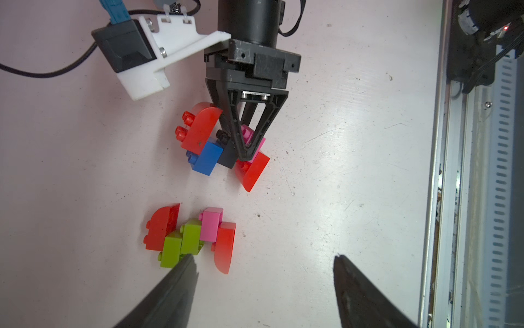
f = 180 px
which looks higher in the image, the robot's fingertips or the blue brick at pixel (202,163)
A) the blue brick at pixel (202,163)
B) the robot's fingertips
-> A)
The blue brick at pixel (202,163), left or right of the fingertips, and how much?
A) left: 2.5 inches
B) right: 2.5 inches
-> A)
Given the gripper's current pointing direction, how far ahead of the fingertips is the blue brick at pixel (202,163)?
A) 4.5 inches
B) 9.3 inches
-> A)
